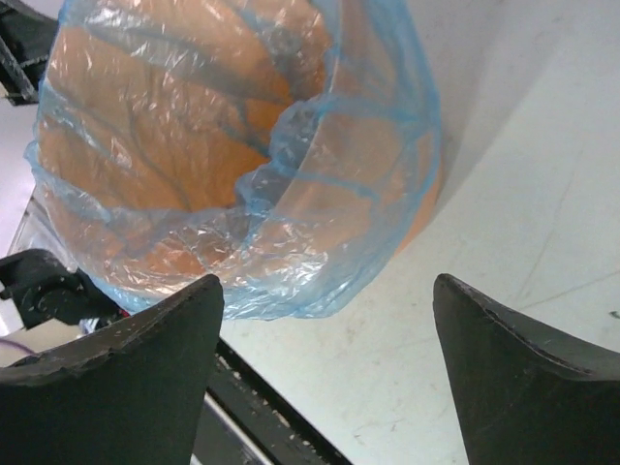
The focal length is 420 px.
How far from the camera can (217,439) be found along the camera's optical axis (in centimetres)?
49.0

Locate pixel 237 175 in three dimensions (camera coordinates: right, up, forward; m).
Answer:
(-0.069, 0.054, 0.405)

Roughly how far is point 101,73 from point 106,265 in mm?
158

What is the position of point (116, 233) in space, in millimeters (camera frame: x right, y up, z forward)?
(-108, -1, 238)

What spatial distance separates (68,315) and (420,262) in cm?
42.2

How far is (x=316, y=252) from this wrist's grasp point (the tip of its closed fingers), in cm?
4.7

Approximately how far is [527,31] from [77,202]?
1.269ft

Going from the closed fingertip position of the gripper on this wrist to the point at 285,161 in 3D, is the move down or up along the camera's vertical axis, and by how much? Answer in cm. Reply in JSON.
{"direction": "up", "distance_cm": 4.7}

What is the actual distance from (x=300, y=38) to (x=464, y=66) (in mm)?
169

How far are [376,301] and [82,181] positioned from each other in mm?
271

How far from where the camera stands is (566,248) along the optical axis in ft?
1.085

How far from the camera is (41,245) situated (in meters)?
0.728

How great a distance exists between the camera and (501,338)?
88 millimetres

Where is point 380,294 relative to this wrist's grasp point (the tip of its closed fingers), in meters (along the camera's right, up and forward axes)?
(0.065, -0.045, 0.260)

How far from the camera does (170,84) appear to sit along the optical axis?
34.0 centimetres

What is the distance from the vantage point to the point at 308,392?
0.440m

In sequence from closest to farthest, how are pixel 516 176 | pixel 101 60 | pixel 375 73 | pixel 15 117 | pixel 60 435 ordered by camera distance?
1. pixel 60 435
2. pixel 375 73
3. pixel 101 60
4. pixel 516 176
5. pixel 15 117

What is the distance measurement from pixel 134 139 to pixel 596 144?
0.371 meters

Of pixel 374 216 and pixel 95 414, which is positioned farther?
pixel 374 216

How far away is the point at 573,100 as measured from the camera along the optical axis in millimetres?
338

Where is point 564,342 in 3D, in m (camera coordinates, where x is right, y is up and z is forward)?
(0.052, -0.023, 0.083)

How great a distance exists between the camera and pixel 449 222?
1.252 ft

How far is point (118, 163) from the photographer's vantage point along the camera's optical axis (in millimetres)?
317

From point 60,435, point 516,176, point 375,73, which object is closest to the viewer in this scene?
point 60,435

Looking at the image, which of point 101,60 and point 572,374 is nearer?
point 572,374

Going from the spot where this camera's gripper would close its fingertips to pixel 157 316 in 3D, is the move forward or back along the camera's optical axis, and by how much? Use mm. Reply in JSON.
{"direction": "back", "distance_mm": 45}

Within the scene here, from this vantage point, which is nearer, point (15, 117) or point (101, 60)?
point (101, 60)
